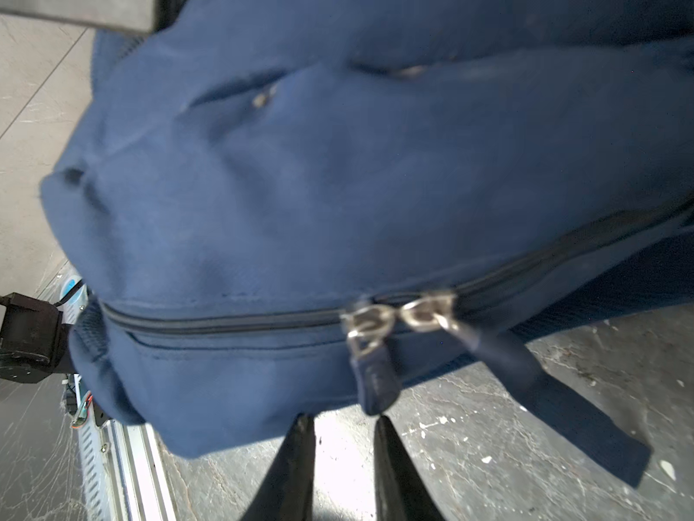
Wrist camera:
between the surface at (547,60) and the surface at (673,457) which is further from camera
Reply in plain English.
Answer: Comparing the surface at (673,457) and the surface at (547,60), the more distant object is the surface at (673,457).
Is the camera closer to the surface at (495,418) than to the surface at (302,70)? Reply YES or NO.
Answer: NO
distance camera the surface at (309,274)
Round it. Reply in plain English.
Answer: Measured from the camera, the surface at (309,274) is 3 inches away.
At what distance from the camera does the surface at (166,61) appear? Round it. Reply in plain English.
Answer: From where the picture was taken, the surface at (166,61) is about 3 inches away.
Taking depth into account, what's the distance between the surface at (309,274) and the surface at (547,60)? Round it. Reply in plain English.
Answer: The real-world distance between the surface at (309,274) and the surface at (547,60) is approximately 3 inches.
